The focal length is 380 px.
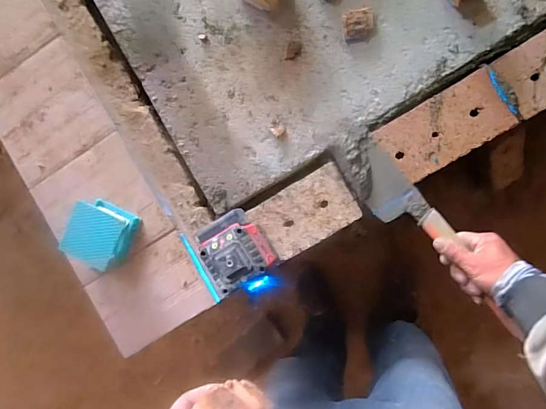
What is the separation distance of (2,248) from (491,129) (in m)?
1.702

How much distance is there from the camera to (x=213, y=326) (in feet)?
4.376

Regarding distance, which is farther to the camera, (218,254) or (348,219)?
(348,219)

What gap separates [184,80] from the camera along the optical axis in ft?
2.263

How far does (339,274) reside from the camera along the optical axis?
1249 mm

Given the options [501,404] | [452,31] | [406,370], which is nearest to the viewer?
[452,31]

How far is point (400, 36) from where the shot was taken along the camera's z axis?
613 mm

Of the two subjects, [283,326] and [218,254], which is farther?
[283,326]

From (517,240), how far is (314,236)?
873 mm

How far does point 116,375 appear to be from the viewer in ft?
4.800

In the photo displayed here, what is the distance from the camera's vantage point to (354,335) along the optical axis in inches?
46.70

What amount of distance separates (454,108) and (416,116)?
6.0 centimetres

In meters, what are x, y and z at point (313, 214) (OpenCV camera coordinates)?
(0.070, 0.016, 0.648)

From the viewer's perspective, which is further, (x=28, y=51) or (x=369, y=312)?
(x=369, y=312)

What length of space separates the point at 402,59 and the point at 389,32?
0.049 meters

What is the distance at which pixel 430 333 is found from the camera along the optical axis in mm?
1272

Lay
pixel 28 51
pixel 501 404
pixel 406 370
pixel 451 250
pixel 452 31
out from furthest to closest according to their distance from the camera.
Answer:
pixel 501 404 > pixel 28 51 > pixel 406 370 > pixel 452 31 > pixel 451 250

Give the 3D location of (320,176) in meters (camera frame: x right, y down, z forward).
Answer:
(0.082, -0.049, 0.643)

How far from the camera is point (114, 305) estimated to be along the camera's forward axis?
0.721 meters

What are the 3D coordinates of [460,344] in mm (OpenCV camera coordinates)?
(620, 461, 1226)

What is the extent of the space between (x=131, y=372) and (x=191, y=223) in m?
1.025

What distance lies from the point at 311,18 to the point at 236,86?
0.173 m

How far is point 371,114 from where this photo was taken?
0.624m
